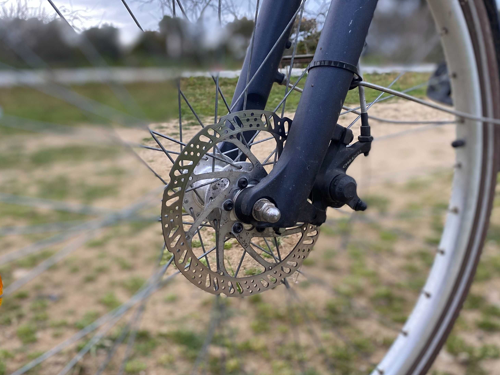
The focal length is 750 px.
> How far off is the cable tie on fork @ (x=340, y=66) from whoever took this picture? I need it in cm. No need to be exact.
62 centimeters
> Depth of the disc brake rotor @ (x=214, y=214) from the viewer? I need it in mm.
616 millimeters
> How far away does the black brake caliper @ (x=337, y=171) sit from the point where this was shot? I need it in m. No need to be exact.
0.65 meters
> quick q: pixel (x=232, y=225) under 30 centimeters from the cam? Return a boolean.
false
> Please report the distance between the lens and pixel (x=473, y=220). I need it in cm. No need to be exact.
86 centimeters
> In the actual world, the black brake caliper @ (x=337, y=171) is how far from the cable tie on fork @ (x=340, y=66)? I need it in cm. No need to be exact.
9 centimeters
